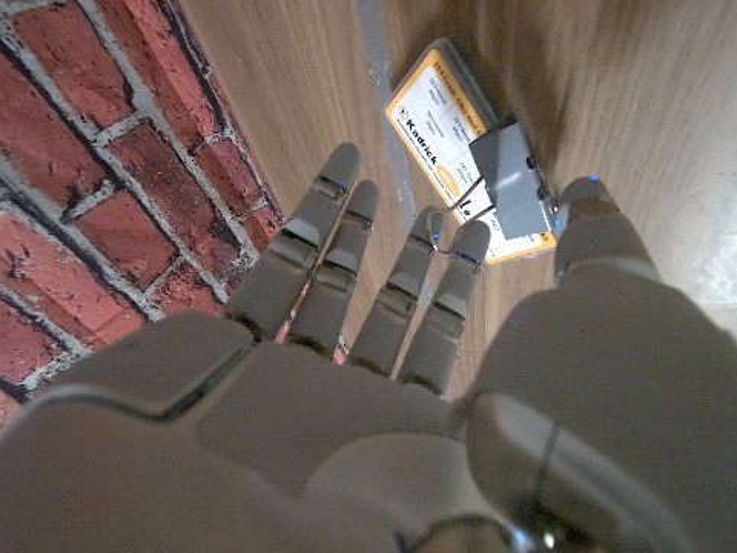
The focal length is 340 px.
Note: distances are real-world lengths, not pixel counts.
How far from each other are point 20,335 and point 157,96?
0.851 feet

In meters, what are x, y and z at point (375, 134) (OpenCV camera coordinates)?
(0.006, -0.104, 0.275)

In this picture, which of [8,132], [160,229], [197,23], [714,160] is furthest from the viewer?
[160,229]

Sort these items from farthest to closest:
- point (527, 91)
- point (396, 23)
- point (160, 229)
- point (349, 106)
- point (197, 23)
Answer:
1. point (160, 229)
2. point (197, 23)
3. point (349, 106)
4. point (396, 23)
5. point (527, 91)

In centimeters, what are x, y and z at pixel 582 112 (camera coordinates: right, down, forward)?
(10.5, -7.4, 16.5)

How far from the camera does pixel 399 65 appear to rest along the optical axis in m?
0.221

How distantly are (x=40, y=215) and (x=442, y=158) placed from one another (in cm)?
36.0

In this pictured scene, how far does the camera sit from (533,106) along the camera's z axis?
179 millimetres

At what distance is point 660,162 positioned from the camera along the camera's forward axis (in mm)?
154

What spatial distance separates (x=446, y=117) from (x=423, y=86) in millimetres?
21

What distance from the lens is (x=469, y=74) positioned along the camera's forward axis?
0.186 m

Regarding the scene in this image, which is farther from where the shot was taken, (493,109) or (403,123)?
(403,123)

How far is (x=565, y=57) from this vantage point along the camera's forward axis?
15.7 cm

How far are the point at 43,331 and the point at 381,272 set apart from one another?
1.131ft

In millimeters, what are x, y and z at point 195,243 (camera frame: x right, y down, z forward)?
(-215, -37, 440)

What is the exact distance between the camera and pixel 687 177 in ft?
0.493

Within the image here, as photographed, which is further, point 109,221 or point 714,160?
point 109,221

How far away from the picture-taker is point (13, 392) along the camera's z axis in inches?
14.24

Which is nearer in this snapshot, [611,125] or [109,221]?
[611,125]

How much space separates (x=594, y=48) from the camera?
0.483 feet

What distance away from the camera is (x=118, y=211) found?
370mm

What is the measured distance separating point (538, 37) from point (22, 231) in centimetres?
42.4

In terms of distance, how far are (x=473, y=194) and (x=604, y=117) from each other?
0.076m
